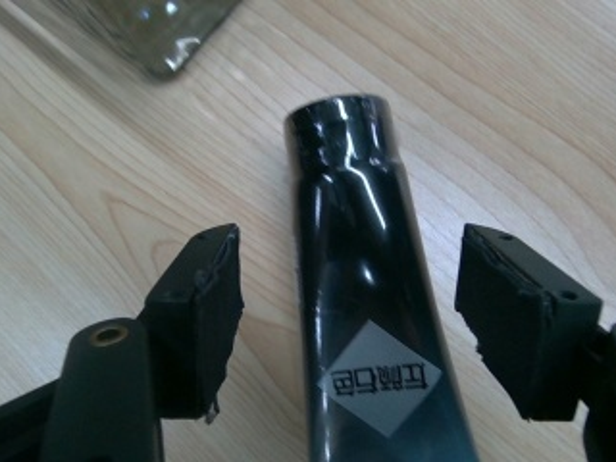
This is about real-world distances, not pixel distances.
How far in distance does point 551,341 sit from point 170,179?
0.482ft

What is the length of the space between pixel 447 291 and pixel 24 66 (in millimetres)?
206

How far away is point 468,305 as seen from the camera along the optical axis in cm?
9.6

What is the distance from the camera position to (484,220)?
16.0 cm

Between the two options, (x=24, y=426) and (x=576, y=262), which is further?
(x=576, y=262)

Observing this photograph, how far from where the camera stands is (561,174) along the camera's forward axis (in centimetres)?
16.0

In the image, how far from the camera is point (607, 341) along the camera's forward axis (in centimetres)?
6.5

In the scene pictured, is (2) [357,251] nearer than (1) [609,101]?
Yes

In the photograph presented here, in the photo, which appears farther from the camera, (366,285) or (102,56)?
(102,56)

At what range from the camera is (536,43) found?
170 mm

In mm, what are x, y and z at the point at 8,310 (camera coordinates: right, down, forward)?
(-120, 32, 168)

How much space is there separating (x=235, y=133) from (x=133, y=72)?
55 mm

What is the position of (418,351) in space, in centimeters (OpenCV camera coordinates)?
(2.9, 3.2, 11.0)

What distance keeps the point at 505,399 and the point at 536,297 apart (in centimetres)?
9.9

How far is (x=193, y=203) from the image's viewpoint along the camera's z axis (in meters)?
0.17

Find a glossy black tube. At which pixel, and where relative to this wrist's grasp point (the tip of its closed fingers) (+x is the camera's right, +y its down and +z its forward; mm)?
[368, 289], offset (7, 10, 5)

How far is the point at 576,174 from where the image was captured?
0.16 metres

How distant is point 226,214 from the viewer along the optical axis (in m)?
0.17
